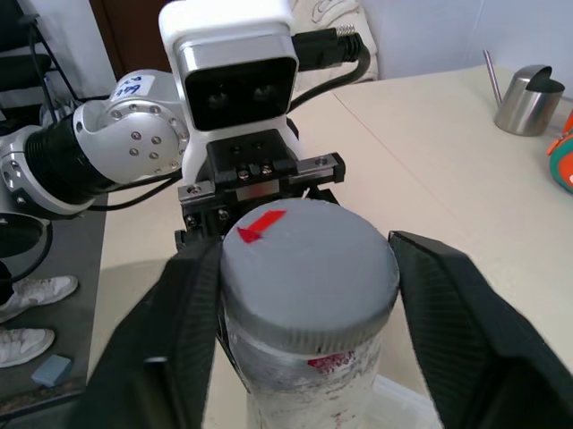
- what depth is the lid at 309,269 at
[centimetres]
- ~9.3 cm
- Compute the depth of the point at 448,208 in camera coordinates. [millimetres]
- ~423 mm
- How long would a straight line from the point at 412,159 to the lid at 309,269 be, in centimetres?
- ~45.5 cm
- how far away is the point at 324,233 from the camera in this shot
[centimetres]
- ~10.2 cm
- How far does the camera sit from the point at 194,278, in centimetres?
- ~7.9 cm
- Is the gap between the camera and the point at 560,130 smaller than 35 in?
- yes
